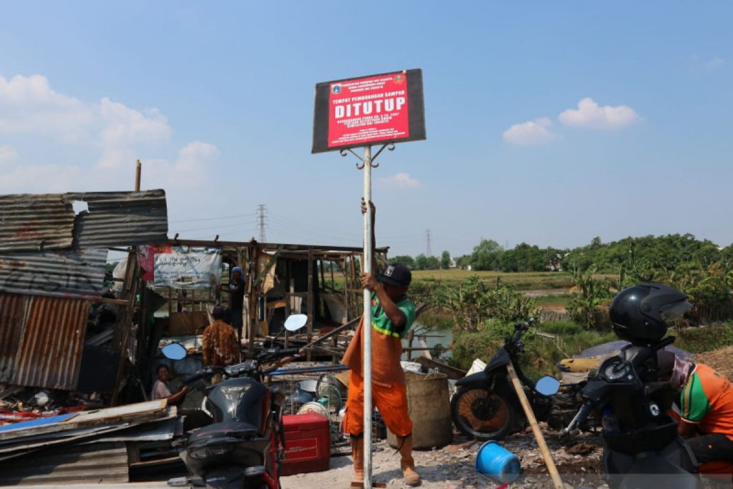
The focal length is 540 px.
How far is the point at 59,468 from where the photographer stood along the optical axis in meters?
4.11

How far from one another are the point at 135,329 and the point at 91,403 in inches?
67.4

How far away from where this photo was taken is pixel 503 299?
2194 centimetres

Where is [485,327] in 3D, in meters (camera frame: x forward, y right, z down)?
(19.11, 4.17, 2.93)

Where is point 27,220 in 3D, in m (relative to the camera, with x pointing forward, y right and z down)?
(6.97, -4.34, -0.31)

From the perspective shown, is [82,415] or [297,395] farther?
[297,395]

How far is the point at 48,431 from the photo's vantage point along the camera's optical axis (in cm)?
410

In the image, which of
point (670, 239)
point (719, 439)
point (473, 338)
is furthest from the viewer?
point (670, 239)

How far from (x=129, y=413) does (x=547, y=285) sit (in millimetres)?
47922

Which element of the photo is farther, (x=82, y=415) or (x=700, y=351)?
(x=700, y=351)

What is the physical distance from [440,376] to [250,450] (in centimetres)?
360

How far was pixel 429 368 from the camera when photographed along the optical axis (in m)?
9.26

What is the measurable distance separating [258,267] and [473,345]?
706 cm

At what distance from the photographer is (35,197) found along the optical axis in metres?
6.99

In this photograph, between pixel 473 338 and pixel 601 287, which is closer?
pixel 473 338

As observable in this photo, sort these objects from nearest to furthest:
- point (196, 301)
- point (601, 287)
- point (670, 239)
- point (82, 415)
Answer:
point (82, 415) → point (196, 301) → point (601, 287) → point (670, 239)

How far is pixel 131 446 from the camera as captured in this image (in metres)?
4.19

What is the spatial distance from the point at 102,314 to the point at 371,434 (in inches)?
208

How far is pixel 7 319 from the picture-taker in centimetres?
679

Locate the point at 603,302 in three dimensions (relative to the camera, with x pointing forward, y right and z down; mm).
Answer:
(24078, 10491, 2579)

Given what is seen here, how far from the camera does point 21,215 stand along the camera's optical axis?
6.96 m

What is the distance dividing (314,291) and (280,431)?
11939 millimetres

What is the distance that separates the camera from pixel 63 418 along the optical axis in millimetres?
4383
